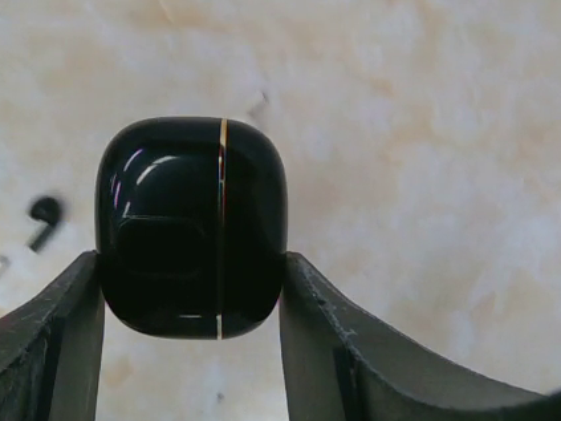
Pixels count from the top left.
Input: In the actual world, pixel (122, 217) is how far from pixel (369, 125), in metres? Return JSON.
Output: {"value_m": 0.240}
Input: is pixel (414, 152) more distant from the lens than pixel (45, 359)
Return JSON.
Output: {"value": true}
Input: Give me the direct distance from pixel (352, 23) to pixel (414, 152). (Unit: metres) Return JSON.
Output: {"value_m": 0.086}
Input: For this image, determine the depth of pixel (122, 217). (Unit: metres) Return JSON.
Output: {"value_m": 0.121}
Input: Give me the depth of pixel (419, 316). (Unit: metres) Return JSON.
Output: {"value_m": 0.328}
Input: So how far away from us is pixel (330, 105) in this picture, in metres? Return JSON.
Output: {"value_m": 0.339}
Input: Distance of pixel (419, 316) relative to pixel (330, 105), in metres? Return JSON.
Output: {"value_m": 0.128}
